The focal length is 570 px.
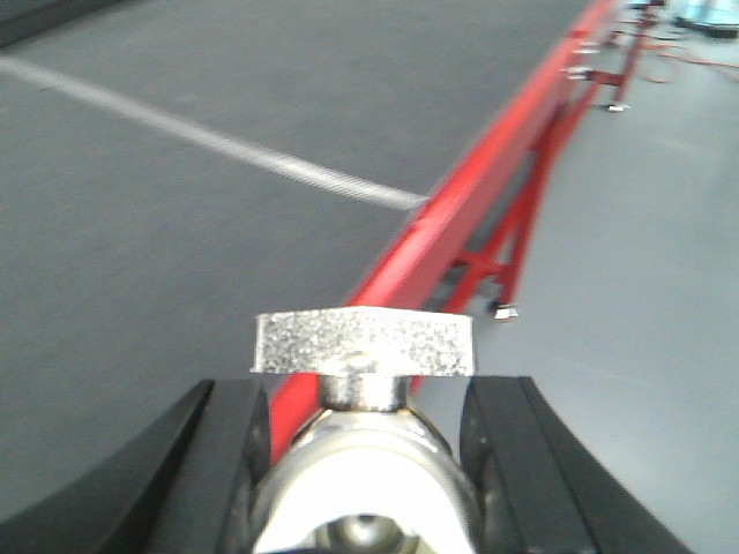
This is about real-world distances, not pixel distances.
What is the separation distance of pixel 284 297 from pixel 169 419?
0.429 meters

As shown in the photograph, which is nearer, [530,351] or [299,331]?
[299,331]

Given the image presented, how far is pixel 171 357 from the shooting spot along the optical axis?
1.546 ft

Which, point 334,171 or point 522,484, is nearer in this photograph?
point 522,484

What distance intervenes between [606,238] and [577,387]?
826 mm

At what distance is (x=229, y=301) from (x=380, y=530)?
44.6 cm

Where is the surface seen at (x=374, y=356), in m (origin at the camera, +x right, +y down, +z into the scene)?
(0.004, 0.021, 0.113)

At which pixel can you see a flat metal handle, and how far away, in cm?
(364, 342), 11.4 cm

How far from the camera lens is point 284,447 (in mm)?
422

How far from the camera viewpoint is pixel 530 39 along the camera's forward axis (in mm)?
1001

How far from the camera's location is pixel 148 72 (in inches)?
36.05

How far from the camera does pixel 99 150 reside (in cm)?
74.3

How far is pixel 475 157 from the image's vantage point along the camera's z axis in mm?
726

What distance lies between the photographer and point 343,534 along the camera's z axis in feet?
0.308

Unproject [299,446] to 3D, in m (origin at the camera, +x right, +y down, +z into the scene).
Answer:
(-0.010, 0.035, 0.103)

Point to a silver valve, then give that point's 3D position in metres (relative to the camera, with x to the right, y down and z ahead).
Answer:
(364, 473), at (0.001, 0.037, 0.095)

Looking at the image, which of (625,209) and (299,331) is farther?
(625,209)

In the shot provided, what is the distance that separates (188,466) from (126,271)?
51.0cm

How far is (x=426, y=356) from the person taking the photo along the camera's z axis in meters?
0.116
